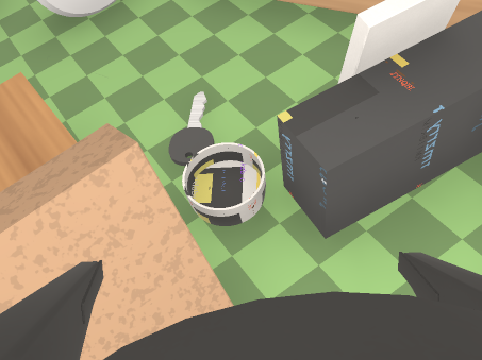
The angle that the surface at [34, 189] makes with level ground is 27 deg.
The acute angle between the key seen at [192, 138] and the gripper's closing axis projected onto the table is 80 deg.
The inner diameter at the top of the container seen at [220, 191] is 3.6 centimeters.
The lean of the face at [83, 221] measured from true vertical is 27 deg.
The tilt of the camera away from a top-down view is 36 deg.
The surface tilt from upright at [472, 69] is 90 deg.
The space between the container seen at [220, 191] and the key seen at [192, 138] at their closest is 0.5 centimeters.
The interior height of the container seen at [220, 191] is 1.2 centimeters.
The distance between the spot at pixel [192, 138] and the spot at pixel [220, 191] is 3.9 centimeters.
